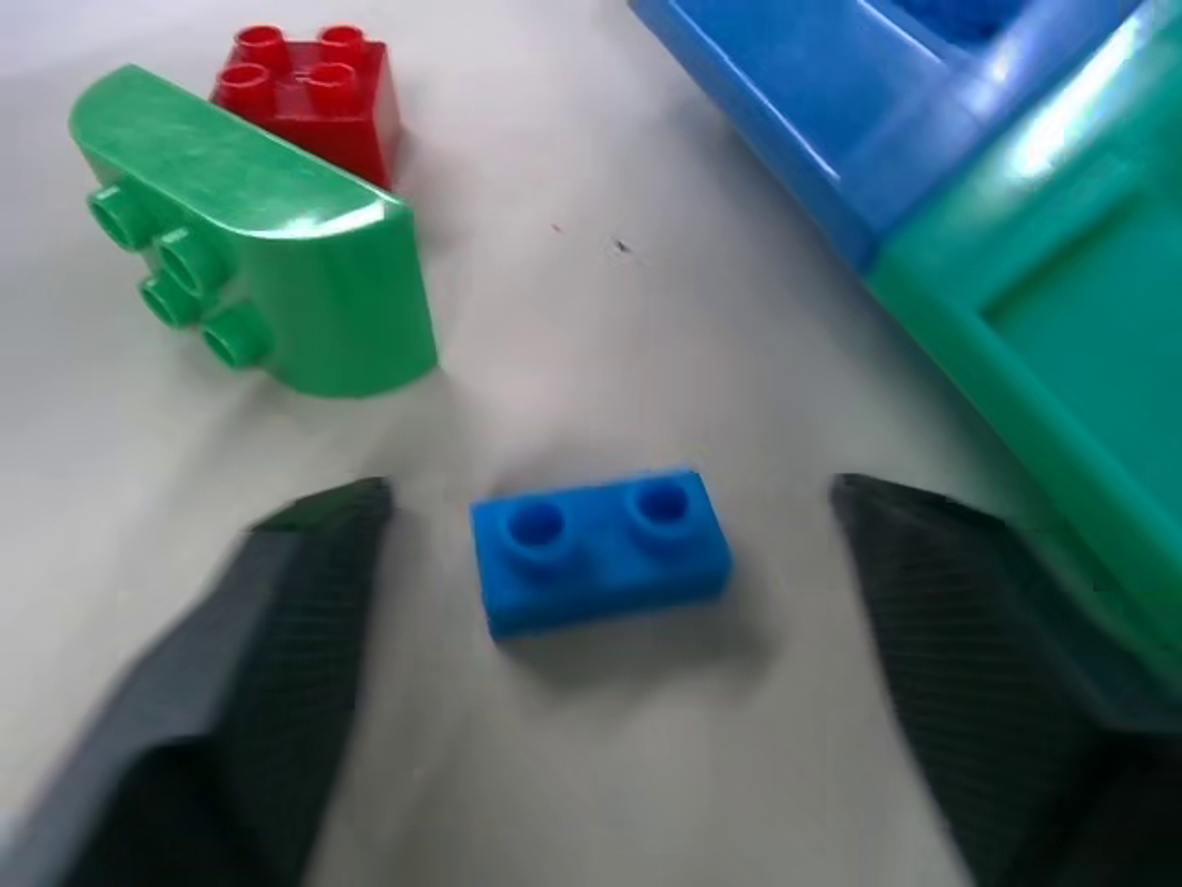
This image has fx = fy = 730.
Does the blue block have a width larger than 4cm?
no
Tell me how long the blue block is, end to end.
3.1cm
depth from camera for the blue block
9.1cm
